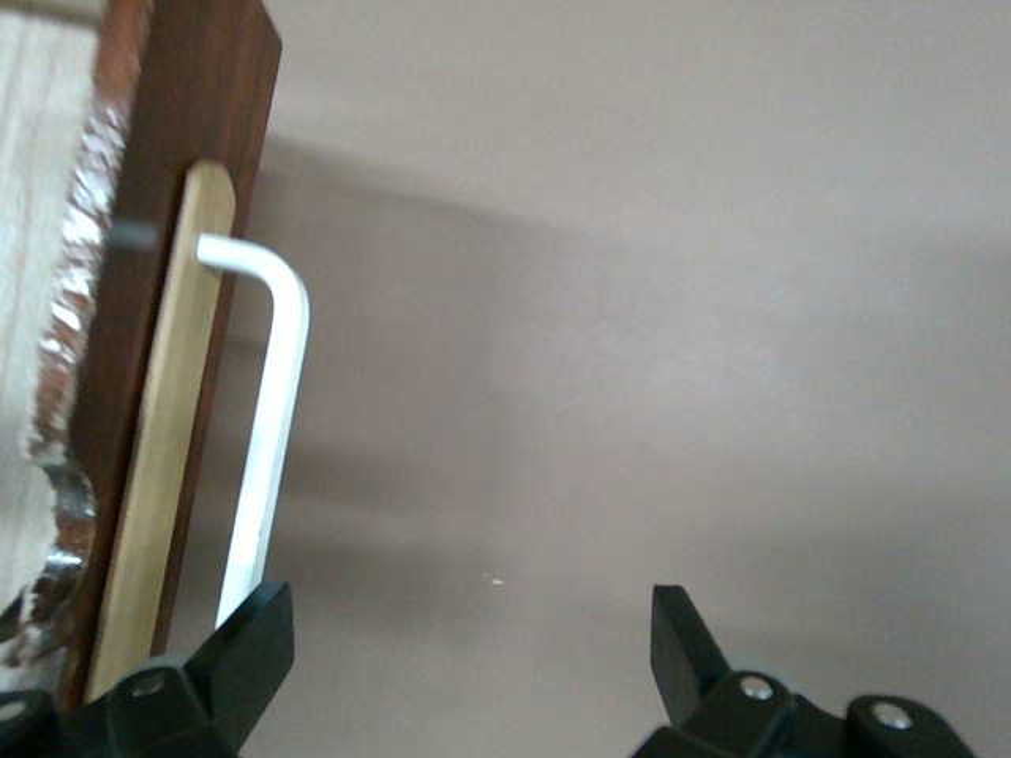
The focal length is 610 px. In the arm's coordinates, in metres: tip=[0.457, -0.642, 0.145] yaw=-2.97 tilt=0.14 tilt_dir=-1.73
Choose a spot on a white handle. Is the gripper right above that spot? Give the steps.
White handle: at (226, 253)
Spot straight below the gripper: (478, 517)
Offset right in the picture ~ -0.063 m
Offset up in the picture ~ 0.097 m
Picture right, in the arm's axes = (cos(yaw), sin(yaw)) = (cos(-2.97), sin(-2.97)) = (-0.985, -0.171)
Picture up, in the arm's axes = (-sin(yaw), cos(yaw)) = (0.171, -0.985)
Move = offset right * picture right + offset up * picture up = -0.063 * (-0.985, -0.171) + 0.097 * (0.171, -0.985) = (0.079, -0.085) m
New position = tip + move = (0.457, -0.642) + (0.079, -0.085) = (0.536, -0.727) m
Length of the move = sqrt(0.079**2 + (-0.085)**2) = 0.116 m
Lined up (within 0.02 m)? 0.116 >= 0.02, so no
